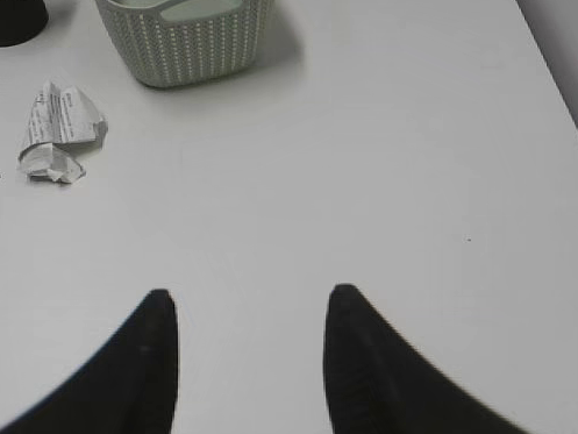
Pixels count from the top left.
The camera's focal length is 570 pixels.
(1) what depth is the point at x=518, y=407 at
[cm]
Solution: 34.2 cm.
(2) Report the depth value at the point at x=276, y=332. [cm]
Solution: Roughly 36.3 cm.
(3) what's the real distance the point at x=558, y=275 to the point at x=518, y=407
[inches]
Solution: Best guess: 4.0 in.
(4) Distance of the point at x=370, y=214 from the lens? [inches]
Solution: About 16.6 in from the camera.
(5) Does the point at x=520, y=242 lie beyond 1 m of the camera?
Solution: No.
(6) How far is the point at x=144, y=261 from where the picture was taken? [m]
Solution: Roughly 0.391 m.
